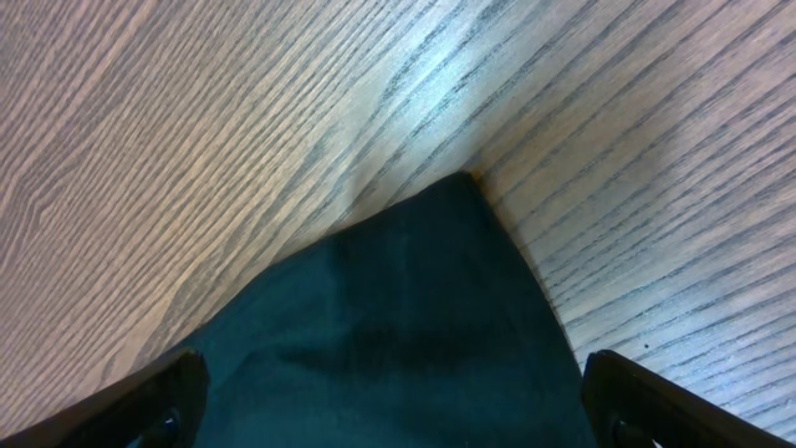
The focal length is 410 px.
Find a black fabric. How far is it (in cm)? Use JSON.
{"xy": [386, 344], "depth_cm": 18.4}
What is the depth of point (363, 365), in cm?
18.9
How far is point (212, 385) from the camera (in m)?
0.22
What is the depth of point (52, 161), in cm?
20.8
